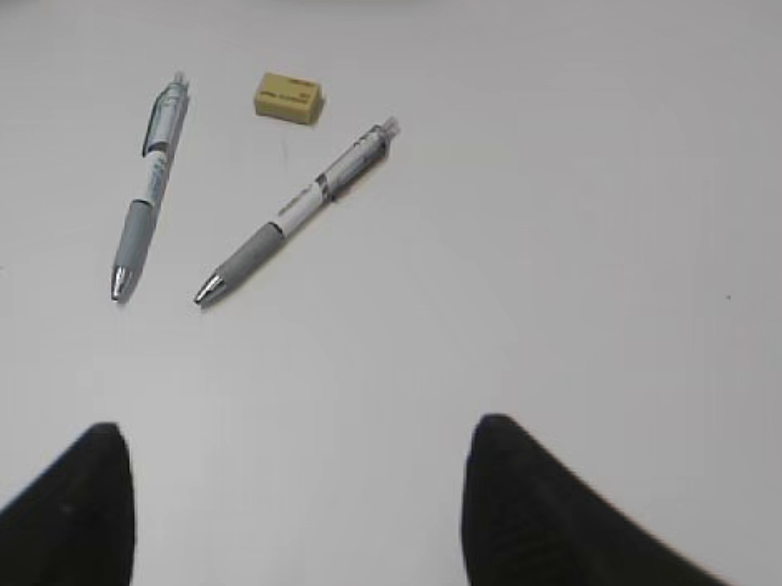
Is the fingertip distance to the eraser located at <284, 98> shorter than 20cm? No.
